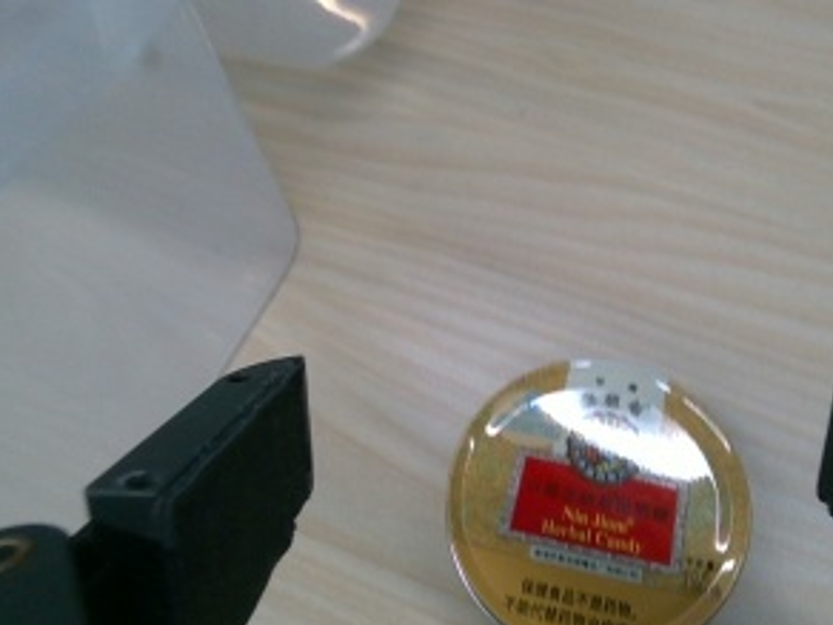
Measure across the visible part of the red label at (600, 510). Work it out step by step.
True span ≈ 3.6 cm
Edges: (518, 493), (674, 526)
Span in the image = sqrt((674 - 518)^2 + (526 - 493)^2) = 159 px
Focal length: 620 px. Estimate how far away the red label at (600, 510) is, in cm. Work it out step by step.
Distance from the camera = focal length * true span / span in the image = 620 * 3.6 / 159 = 14.0 cm
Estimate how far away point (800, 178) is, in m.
0.21
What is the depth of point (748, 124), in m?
0.23
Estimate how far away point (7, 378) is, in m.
0.19
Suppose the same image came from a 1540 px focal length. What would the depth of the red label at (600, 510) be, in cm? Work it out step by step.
Distance from the camera = focal length * true span / span in the image = 1540 * 3.6 / 159 = 34.9 cm
